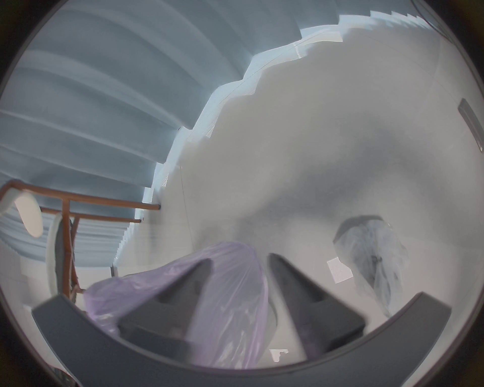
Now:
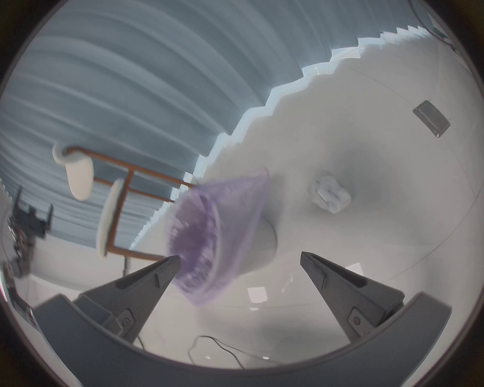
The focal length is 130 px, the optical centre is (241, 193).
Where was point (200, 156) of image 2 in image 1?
[156, 163]
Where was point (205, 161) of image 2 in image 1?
[164, 169]
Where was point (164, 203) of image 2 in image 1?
[130, 223]
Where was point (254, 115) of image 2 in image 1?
[228, 94]
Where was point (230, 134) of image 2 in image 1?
[191, 127]
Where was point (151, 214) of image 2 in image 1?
[122, 233]
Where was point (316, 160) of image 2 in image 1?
[354, 180]
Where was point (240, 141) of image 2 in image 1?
[207, 138]
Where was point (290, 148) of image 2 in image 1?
[296, 149]
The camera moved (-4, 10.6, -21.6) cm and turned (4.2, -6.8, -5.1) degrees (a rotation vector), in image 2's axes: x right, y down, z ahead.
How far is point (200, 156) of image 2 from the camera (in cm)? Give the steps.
In image 1: (156, 163)
Lens distortion: too large to triangulate
Depth ≈ 79.7 cm
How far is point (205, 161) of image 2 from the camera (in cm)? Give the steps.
In image 1: (164, 169)
Lens distortion: too large to triangulate
Depth ≈ 78.5 cm
